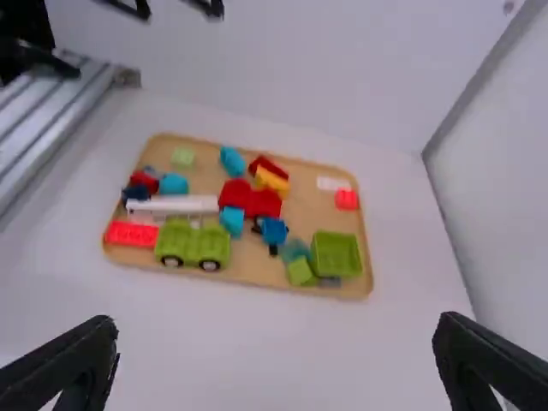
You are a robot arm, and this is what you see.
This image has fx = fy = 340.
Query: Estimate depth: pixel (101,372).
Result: 9 centimetres from the camera.
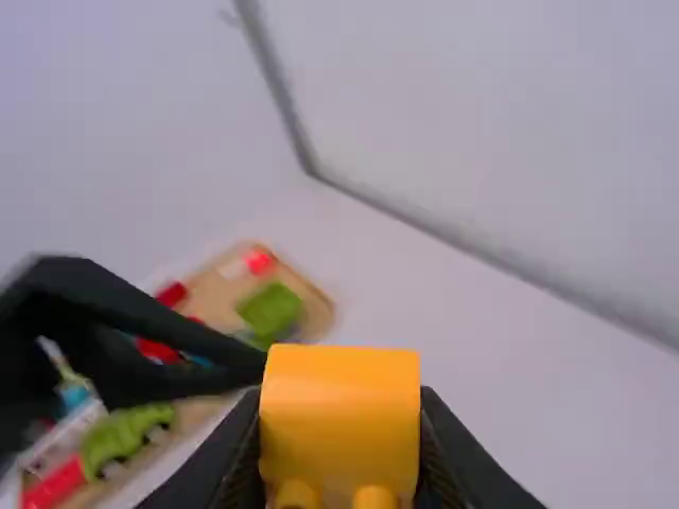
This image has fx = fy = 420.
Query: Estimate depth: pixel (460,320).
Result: 44 centimetres from the camera.
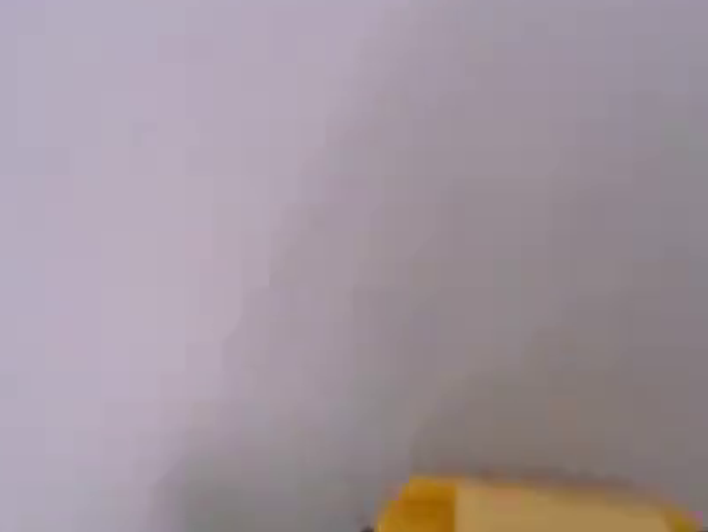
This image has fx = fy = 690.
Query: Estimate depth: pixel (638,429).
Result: 12 centimetres from the camera.
